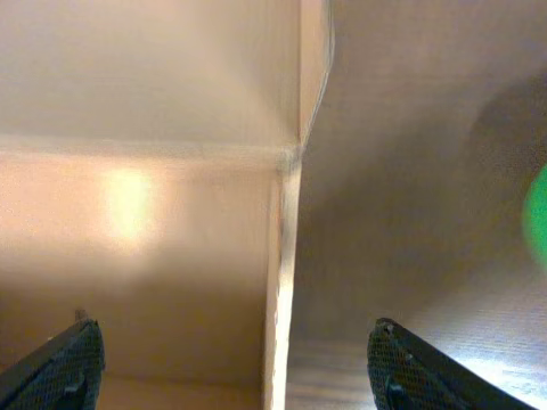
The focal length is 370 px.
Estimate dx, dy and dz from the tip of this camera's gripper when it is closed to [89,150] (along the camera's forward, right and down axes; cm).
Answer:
(4.9, -6.5, -5.6)

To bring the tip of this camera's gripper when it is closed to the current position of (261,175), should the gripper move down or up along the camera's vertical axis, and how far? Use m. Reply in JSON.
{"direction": "up", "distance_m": 0.053}

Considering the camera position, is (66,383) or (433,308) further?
(433,308)

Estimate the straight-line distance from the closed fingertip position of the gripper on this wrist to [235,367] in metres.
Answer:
0.163

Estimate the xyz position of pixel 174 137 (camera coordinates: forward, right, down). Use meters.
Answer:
(0.141, -0.038, -0.026)

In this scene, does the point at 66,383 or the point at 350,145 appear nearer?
the point at 66,383

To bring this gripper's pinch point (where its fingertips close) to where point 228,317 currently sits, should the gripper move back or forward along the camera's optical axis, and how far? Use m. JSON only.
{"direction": "forward", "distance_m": 0.145}

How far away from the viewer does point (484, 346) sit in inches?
9.48

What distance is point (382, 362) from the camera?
91 mm

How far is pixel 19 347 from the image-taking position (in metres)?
0.238

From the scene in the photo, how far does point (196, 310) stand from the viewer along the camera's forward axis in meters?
0.239

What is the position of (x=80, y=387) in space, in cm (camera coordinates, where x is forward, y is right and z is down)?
(7.9, -4.4, 4.1)

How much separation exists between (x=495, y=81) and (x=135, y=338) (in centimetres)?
28.2

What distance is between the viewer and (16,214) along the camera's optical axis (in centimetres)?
23.6

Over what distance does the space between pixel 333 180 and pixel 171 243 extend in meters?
0.112

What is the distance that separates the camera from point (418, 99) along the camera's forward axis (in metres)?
0.239

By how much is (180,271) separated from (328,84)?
0.502 feet

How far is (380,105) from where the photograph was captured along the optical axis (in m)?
0.238

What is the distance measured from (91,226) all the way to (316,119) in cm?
16.3

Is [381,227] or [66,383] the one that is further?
[381,227]

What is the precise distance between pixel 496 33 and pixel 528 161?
0.266 feet

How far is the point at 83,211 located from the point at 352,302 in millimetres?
186

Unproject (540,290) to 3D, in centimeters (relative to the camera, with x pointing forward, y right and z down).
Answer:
(24.1, 16.4, 5.3)

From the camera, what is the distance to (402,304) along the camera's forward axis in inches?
9.44

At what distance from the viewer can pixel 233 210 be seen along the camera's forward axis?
0.781ft
